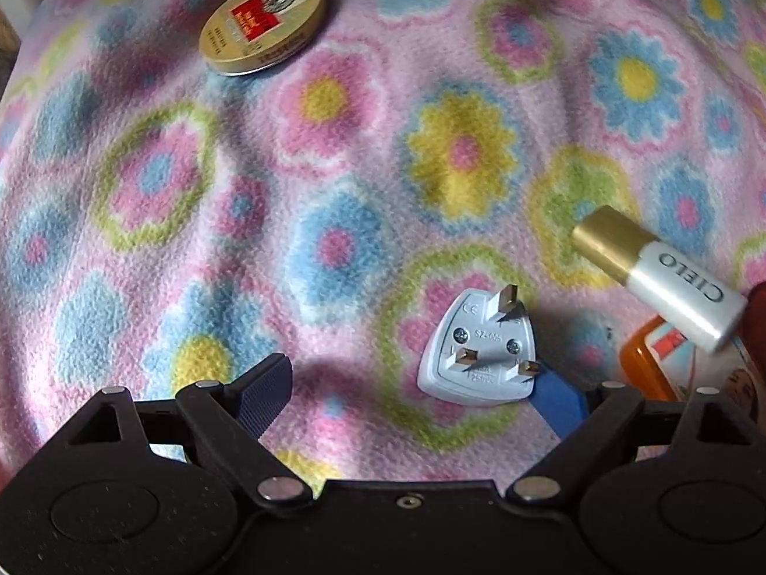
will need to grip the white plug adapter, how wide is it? 38 mm
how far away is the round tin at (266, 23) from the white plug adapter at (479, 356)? 190 mm
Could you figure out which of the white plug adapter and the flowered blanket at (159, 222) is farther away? the flowered blanket
